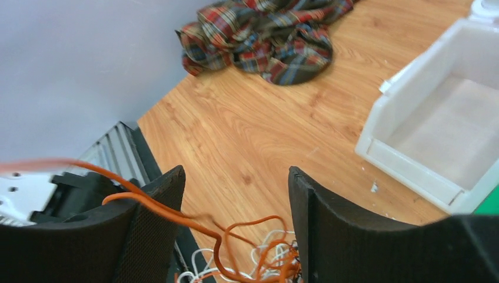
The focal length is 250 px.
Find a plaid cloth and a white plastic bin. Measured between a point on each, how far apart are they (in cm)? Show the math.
Plaid cloth: at (264, 35), depth ≈ 45.4 cm
White plastic bin: at (428, 140), depth ≈ 30.0 cm
Gap in the image plane ≈ 26.4 cm
Depth gap = 45.4 − 30.0 = 15.4 cm
Straight-line distance = √(gap in the image plane² + depth gap²) = √(26.4² + 15.4²) = 30.6 cm
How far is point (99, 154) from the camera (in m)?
0.600
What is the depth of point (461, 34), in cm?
27.6
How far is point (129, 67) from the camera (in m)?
0.575
